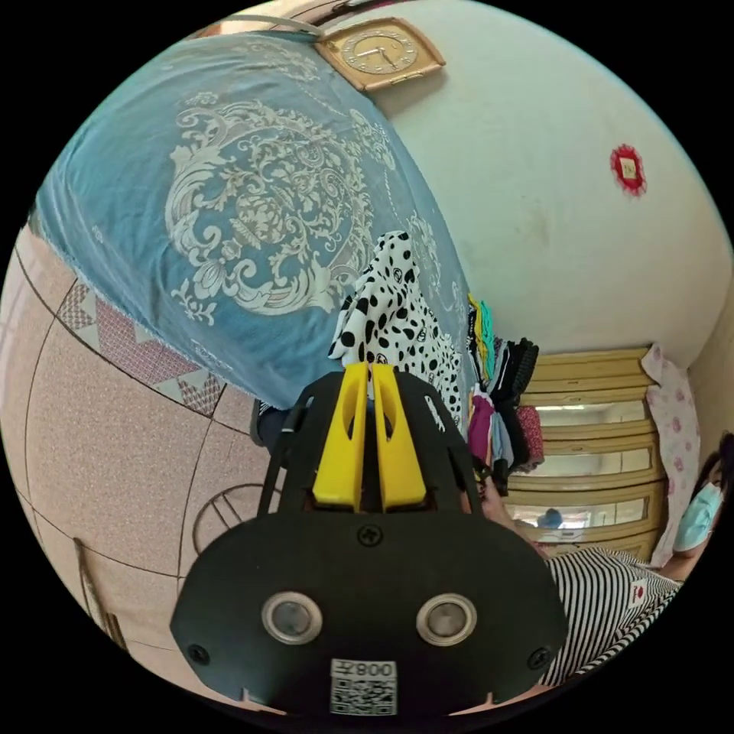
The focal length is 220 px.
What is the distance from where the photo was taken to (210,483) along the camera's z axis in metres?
0.72

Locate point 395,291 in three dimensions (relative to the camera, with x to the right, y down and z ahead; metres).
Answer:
(0.060, -0.196, 0.484)

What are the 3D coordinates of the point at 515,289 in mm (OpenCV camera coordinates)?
(1127, -664, 1378)

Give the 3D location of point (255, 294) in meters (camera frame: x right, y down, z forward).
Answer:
(-0.141, -0.099, 0.234)

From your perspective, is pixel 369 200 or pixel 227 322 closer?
pixel 227 322

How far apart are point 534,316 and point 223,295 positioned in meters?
2.13

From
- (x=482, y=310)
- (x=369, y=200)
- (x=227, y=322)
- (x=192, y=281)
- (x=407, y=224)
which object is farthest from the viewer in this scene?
(x=482, y=310)

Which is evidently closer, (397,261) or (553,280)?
(397,261)

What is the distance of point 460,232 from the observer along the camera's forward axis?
1.14 m

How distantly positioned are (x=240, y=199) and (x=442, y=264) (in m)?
0.93

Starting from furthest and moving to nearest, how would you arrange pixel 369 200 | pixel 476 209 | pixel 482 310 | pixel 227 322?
pixel 482 310 > pixel 476 209 > pixel 369 200 > pixel 227 322

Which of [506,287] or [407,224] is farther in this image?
[506,287]

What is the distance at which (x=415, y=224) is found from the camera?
0.69 metres

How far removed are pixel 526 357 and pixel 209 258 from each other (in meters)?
1.90

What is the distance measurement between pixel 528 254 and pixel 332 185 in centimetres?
143.4

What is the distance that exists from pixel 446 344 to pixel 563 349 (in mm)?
1977

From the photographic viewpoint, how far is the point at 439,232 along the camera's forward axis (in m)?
0.92

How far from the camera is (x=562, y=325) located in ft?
4.85

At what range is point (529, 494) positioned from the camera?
149.0 cm

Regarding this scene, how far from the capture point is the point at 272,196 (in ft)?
0.76

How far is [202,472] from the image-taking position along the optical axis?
701mm

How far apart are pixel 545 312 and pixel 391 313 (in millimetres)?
1802

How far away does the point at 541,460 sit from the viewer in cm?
129.9
